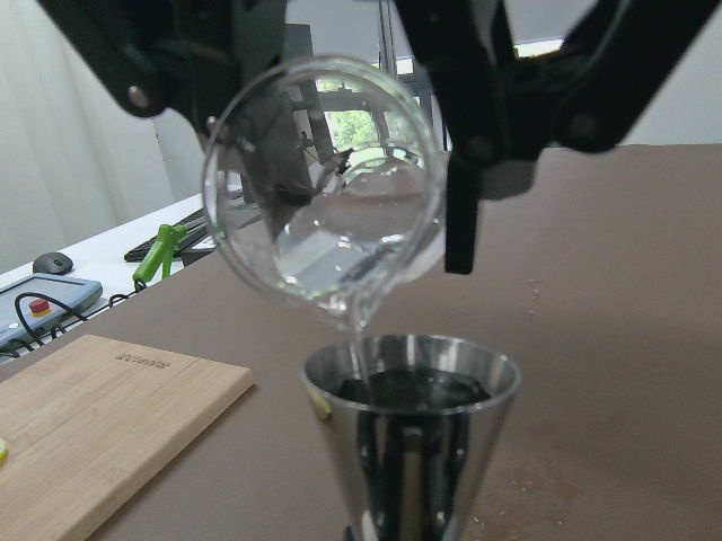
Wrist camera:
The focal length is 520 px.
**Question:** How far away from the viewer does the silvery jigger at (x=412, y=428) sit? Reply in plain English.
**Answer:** In camera coordinates, the silvery jigger at (x=412, y=428) has a depth of 95 mm.

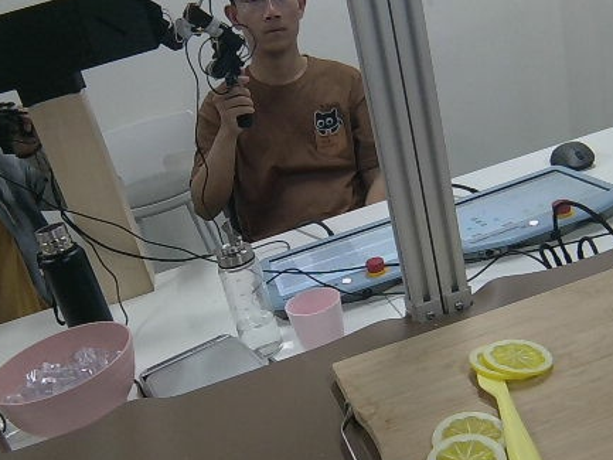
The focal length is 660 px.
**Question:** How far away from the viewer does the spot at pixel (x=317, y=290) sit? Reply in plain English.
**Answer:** In camera coordinates, the spot at pixel (x=317, y=290) has a depth of 904 mm.

